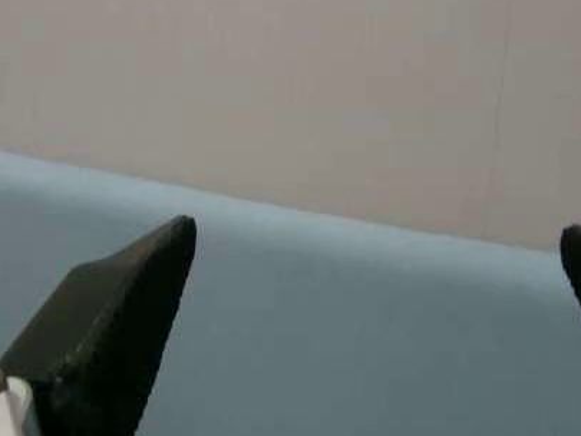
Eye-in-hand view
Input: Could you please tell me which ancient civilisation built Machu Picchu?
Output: The Inca
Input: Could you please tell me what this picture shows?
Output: It shows a close, slightly blurry view of a pale beige surface above a blue-grey one, with dark gripper fingers at the left and right edges.
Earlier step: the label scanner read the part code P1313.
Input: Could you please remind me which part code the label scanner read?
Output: The label scanner read the part code P1313.
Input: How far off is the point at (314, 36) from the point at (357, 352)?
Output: 40.3cm
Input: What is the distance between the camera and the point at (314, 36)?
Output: 80.1cm
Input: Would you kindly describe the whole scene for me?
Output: A plain beige surface with a faint line on its right side fills the upper part of the view, and a smooth blue-grey surface with a lighter top edge fills the lower part. The boundary between them slopes down towards the right. Dark gripper fingers reach in from both sides, and there is nothing between them except the plain background.
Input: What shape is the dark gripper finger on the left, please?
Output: Wedge-like, tapering to a rounded tip
